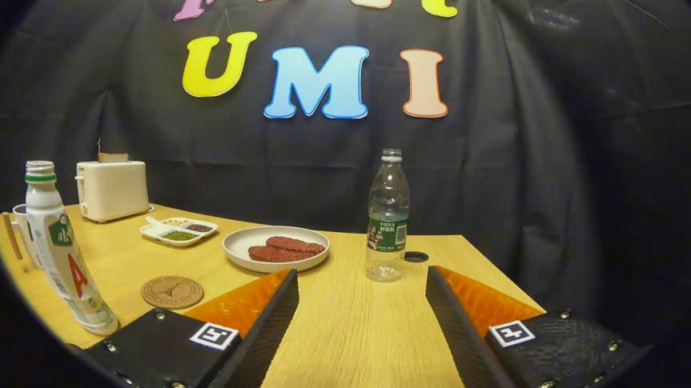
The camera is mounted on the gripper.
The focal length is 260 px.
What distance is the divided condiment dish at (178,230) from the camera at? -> Roughly 49.9 centimeters from the viewpoint.
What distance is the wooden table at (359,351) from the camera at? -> Roughly 22.1 centimeters from the viewpoint.
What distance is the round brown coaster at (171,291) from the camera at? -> Roughly 28.0 centimeters from the viewpoint.
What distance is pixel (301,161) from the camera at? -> Roughly 80.1 centimeters from the viewpoint.
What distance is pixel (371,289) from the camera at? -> Roughly 36.0 centimeters from the viewpoint.
